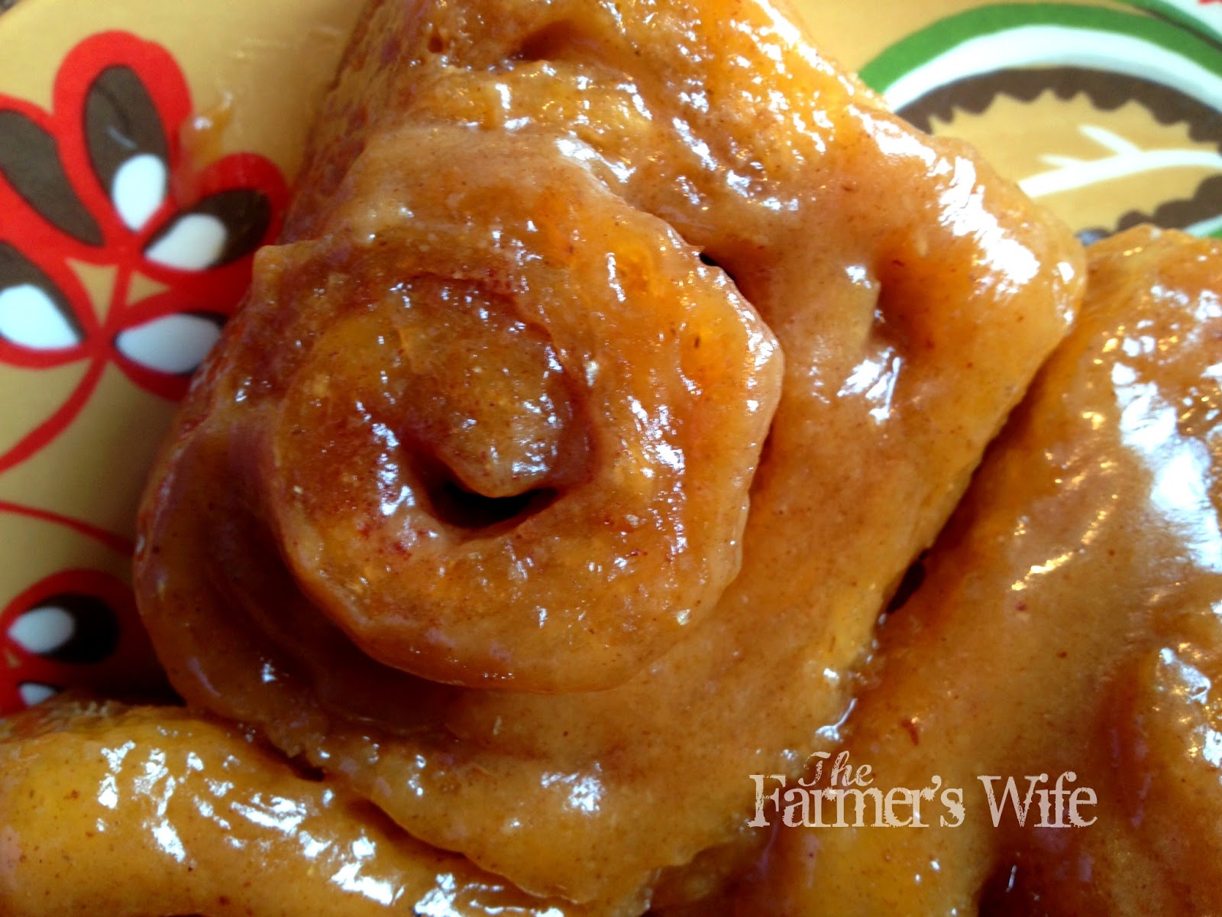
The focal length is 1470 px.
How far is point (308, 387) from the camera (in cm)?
13.3
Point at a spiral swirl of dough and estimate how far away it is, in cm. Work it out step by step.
Pixel: (507, 417)
Endpoints: (380, 138), (620, 682)
Size in pixels = sqrt((620 - 380)^2 + (682 - 138)^2) = 595 px
Real size ≈ 5.3 cm
Depth = focal length * real size / size in pixels = 1470 * 5.3 / 595 = 13.1 cm
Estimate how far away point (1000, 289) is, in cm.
14.2
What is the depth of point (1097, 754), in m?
0.141
